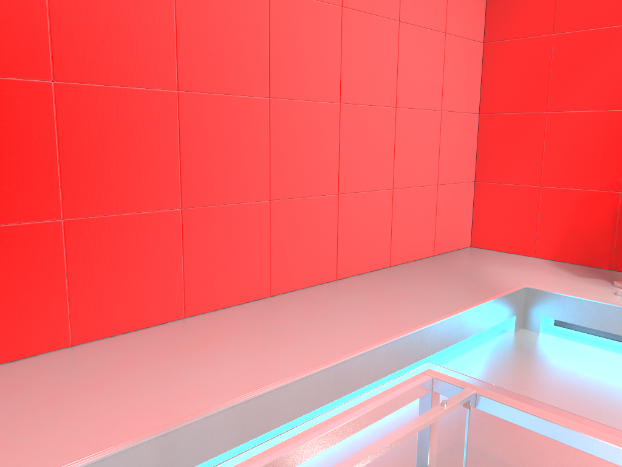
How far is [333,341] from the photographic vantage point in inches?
86.1

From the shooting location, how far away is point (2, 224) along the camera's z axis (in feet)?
6.15

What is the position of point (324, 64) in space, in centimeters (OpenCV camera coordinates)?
(7, -89, 283)

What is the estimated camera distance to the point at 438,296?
283 centimetres

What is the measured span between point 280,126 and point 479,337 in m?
1.56

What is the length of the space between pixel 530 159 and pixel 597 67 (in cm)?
69

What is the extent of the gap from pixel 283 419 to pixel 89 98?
1.37 metres

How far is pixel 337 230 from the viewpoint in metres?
3.08

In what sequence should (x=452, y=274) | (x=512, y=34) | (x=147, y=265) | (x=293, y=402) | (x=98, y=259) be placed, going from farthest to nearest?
(x=512, y=34), (x=452, y=274), (x=147, y=265), (x=98, y=259), (x=293, y=402)

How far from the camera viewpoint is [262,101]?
2.58 m

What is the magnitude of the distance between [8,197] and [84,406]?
781 millimetres

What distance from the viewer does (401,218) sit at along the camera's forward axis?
3479mm

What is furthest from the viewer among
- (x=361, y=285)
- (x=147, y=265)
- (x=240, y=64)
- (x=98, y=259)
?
(x=361, y=285)

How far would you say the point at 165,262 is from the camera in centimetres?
234

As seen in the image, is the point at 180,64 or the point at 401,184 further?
the point at 401,184

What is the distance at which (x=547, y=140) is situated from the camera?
3.64 meters

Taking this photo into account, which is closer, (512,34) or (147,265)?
(147,265)

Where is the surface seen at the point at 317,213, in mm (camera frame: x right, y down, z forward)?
(35, -111, 2941)

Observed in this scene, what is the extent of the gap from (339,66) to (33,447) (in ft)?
7.44

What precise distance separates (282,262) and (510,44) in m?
2.33

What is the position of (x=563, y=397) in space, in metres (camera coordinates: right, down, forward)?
(1.06, 0.69, 2.27)

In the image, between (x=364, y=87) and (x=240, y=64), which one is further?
(x=364, y=87)

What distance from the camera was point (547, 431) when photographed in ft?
2.29
